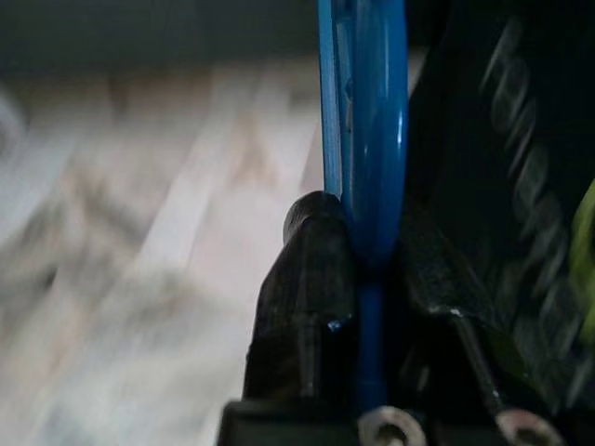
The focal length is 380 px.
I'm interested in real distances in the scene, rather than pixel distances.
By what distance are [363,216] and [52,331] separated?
93.0 centimetres

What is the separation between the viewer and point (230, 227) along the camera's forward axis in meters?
0.88

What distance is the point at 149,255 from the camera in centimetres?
85.6

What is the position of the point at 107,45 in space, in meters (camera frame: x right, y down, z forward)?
(-0.412, -0.378, 0.808)

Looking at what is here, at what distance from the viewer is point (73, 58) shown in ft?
2.71

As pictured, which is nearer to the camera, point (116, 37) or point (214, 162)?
point (116, 37)

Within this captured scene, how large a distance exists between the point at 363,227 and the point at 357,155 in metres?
0.01

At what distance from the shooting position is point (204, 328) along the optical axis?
0.77m

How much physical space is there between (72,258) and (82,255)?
22mm

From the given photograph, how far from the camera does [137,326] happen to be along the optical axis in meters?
0.78

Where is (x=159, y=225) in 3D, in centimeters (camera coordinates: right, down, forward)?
(-32.9, 1.7, 89.4)

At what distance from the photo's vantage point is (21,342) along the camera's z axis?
784mm

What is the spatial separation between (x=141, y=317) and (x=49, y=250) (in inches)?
11.94

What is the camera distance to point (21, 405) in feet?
2.39

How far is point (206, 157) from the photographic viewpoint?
99.6cm

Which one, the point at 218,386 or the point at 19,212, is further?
the point at 19,212

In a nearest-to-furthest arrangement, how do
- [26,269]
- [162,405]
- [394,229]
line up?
[394,229]
[162,405]
[26,269]

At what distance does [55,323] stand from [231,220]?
0.43 metres

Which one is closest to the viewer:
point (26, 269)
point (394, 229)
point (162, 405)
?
point (394, 229)

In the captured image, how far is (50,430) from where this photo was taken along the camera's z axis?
2.288 ft

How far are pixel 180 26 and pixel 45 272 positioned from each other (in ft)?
2.06

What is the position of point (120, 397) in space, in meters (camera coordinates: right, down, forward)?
(-0.338, 0.344, 0.712)
